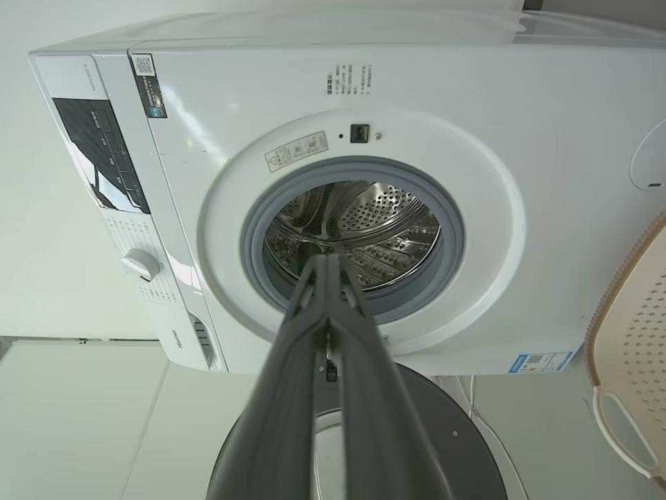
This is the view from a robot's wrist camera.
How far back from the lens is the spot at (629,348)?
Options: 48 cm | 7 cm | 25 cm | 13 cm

48 cm

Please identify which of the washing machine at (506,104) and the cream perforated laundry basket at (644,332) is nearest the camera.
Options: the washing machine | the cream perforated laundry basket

the washing machine

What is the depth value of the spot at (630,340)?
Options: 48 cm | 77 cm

48 cm

